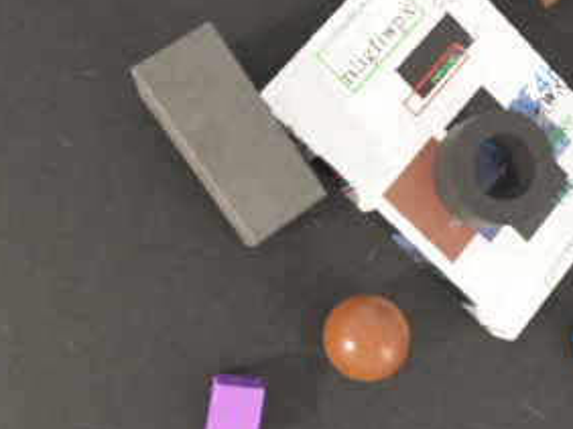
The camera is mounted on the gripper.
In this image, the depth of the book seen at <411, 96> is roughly 25 cm.
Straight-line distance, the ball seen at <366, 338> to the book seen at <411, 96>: 12 cm.
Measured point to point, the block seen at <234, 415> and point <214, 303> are 5 cm apart.
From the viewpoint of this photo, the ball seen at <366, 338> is 21 cm away.
